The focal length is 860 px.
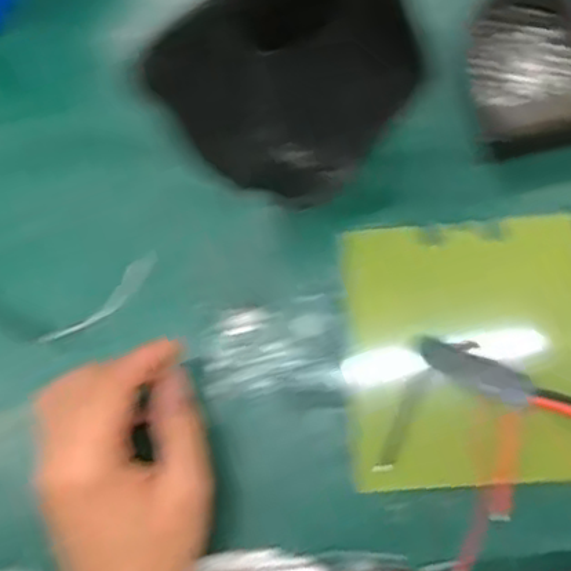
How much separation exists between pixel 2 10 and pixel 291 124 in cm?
25.4

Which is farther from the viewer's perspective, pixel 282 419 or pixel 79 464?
pixel 282 419

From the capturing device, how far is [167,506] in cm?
43.6

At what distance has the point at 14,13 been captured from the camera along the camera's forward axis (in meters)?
0.606

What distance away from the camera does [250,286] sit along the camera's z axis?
19.87 inches

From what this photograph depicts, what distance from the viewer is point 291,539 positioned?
487mm

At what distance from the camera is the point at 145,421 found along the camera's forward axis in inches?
17.75

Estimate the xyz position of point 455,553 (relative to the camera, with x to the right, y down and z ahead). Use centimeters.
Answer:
(8.8, 13.6, 45.7)

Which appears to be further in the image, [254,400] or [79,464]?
[254,400]

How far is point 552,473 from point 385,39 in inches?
9.74

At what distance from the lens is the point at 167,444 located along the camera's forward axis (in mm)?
446

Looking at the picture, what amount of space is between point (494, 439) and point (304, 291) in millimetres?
131

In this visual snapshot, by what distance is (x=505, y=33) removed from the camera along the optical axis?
0.510 metres

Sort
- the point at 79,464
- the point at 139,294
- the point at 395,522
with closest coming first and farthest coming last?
the point at 79,464 < the point at 395,522 < the point at 139,294

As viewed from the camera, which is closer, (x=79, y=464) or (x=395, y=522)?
(x=79, y=464)

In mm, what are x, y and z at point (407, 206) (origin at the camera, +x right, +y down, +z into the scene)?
(74, -48, 515)

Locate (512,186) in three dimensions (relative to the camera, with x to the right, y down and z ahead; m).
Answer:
(0.146, -0.063, 0.542)

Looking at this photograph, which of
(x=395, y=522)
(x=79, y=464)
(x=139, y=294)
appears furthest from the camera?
(x=139, y=294)

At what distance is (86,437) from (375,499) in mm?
155

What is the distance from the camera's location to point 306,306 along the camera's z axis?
1.620 ft

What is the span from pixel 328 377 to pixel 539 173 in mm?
191

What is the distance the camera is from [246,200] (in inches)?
20.62

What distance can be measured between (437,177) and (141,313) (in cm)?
19.2
